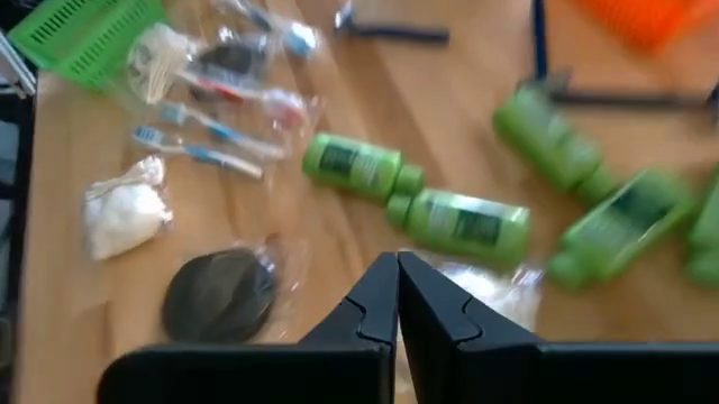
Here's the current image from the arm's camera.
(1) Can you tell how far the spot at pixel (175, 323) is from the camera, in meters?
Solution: 0.279 m.
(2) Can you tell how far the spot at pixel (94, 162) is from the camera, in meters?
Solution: 0.384 m.
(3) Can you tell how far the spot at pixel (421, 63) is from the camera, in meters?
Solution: 0.337 m.
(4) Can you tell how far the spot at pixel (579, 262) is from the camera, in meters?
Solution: 0.225 m.
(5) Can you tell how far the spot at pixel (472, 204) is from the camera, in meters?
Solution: 0.254 m.
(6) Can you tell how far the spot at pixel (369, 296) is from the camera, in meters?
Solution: 0.074 m.
